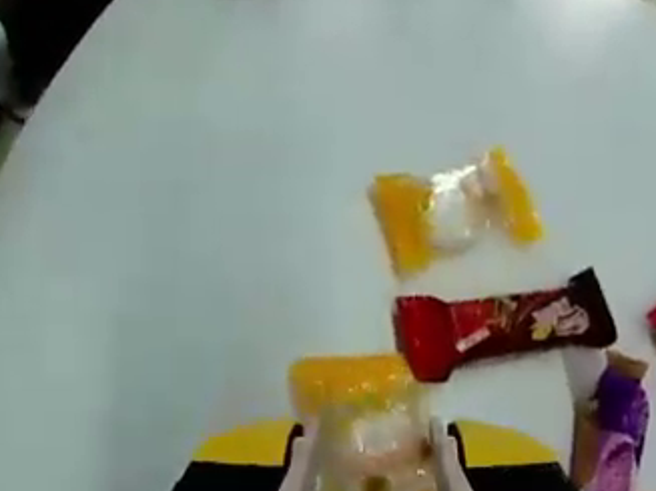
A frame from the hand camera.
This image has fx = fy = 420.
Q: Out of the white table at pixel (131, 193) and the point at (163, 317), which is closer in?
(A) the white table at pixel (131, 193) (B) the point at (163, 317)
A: B
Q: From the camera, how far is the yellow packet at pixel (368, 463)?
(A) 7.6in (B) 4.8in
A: B
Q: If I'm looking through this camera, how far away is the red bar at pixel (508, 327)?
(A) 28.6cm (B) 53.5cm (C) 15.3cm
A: C
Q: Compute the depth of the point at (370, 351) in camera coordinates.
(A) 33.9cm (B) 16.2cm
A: B
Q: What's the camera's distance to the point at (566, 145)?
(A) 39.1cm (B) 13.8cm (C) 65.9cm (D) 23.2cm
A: D
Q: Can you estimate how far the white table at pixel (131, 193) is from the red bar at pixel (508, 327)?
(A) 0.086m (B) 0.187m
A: B
